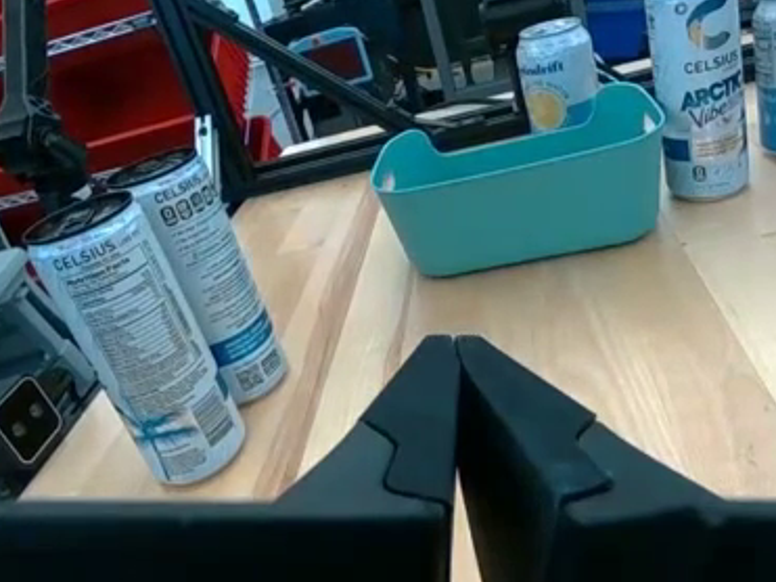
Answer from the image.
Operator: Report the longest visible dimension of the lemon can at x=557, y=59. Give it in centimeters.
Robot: 9.0 centimeters
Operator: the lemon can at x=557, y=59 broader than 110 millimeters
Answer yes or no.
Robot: No
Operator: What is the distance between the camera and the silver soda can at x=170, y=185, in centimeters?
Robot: 36.3 centimeters
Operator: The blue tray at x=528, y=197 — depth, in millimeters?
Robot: 452 millimeters
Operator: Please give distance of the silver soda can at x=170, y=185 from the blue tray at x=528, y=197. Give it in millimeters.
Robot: 228 millimeters
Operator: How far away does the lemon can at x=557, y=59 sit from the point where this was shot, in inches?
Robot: 22.5 inches
